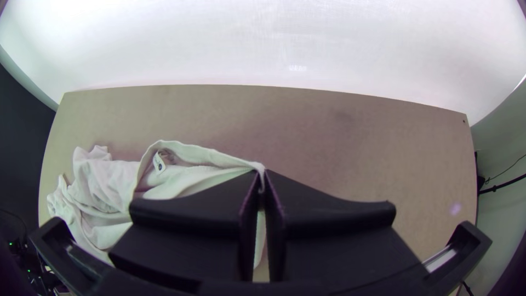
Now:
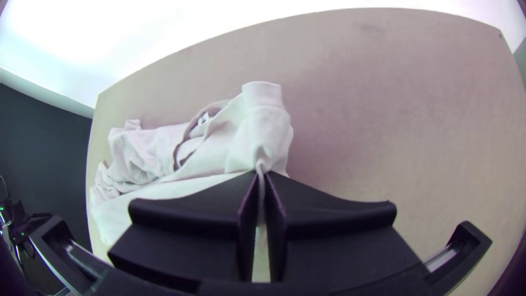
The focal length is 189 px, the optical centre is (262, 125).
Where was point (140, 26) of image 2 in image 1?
[124, 47]
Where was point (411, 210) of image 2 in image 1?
hidden
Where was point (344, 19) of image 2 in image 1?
[323, 102]
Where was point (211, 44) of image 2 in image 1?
[191, 91]
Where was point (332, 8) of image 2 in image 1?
[314, 87]
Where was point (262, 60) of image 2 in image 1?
[239, 127]
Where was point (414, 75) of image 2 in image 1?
[371, 166]
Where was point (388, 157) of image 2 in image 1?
hidden
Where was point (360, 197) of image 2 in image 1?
hidden
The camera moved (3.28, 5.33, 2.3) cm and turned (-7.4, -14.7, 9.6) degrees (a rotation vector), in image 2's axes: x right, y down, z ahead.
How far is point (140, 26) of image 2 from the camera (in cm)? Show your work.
Match in image 1: (124, 47)
Lens distortion: too large to triangulate
Depth: about 27.5 cm
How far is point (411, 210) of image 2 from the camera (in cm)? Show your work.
Match in image 1: hidden, so can't triangulate
Depth: about 12.2 cm
